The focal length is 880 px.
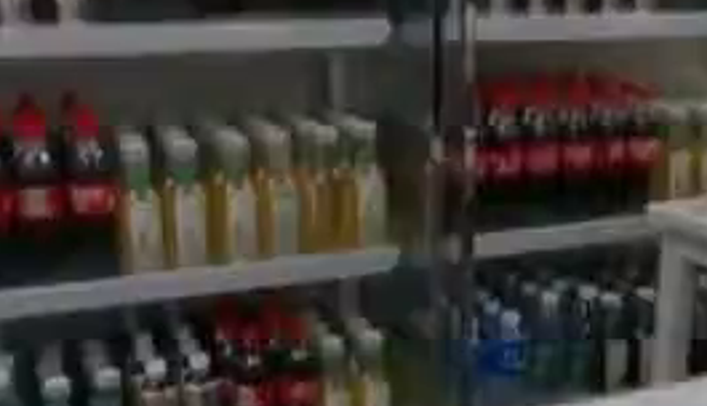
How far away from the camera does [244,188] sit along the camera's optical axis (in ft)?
4.309

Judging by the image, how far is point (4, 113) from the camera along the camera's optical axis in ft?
4.701

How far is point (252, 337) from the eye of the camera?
4.466 ft

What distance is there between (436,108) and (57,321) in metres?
0.717

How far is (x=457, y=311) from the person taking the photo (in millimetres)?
1349

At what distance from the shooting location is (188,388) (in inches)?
51.54

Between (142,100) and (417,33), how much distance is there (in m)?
0.541

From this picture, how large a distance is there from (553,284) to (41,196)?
3.027ft

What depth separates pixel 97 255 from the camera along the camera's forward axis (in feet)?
4.184

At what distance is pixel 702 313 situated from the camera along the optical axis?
5.547 feet

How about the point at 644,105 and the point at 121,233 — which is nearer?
the point at 121,233

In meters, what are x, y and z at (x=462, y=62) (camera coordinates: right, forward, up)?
(0.150, 1.232, 0.193)

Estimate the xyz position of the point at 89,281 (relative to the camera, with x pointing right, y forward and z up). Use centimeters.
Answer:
(-37.2, 122.3, -11.1)

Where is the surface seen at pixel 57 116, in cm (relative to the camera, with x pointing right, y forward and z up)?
(-47.3, 139.4, 13.7)

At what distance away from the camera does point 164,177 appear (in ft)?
4.272

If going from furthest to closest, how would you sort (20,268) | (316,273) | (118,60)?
1. (118,60)
2. (316,273)
3. (20,268)

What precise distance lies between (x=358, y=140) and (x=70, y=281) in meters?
0.481

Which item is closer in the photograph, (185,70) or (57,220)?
(57,220)

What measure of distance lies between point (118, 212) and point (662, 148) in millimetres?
970

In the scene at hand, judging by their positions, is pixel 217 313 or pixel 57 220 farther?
pixel 217 313

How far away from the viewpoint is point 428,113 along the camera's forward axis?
129.2cm

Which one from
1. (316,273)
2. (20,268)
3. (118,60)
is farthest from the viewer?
(118,60)

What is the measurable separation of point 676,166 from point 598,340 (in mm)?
347
